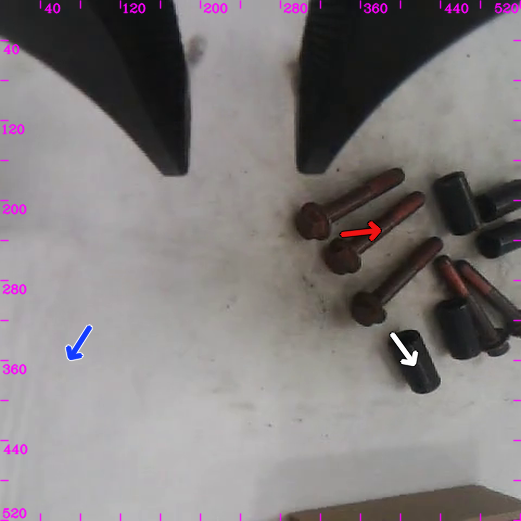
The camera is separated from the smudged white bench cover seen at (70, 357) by 225 mm.
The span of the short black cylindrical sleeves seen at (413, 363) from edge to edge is 19 mm.
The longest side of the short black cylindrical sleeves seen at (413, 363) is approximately 38 mm.
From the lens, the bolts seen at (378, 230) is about 289 mm away.
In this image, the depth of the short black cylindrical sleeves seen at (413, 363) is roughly 302 mm.
